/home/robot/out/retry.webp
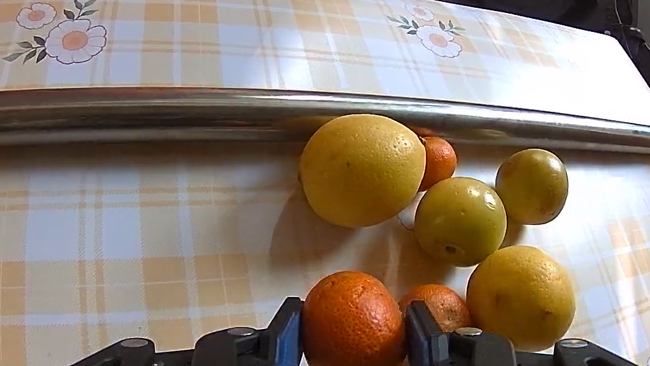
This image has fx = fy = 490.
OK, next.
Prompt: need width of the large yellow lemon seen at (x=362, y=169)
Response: about 2.3 in

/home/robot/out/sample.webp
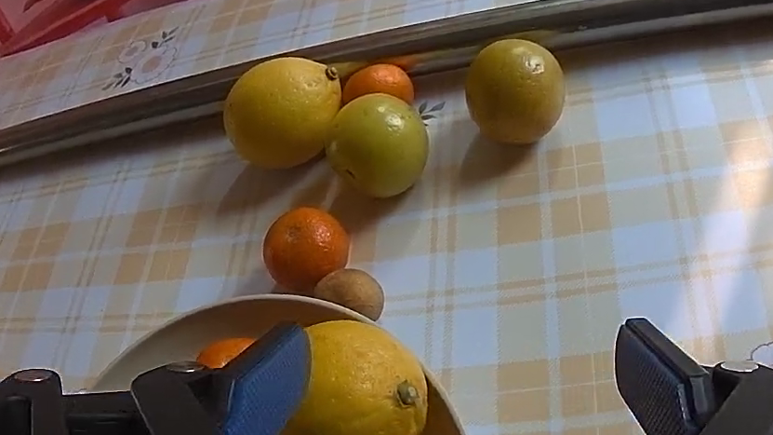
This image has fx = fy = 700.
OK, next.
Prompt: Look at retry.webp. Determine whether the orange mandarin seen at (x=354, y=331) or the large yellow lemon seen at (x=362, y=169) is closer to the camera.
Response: the orange mandarin

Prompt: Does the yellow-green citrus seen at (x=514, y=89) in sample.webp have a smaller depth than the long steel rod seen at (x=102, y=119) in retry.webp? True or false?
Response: false

